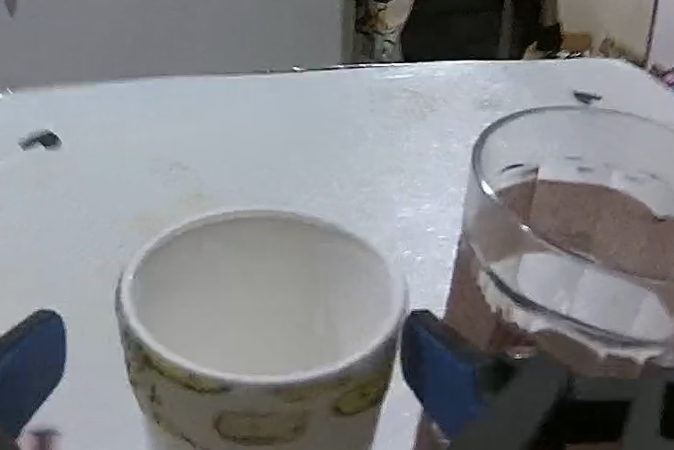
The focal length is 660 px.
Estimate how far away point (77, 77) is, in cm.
111.7
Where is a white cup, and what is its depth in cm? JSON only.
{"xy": [261, 323], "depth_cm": 15.0}
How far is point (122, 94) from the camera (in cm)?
49.6
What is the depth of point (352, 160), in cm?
39.9
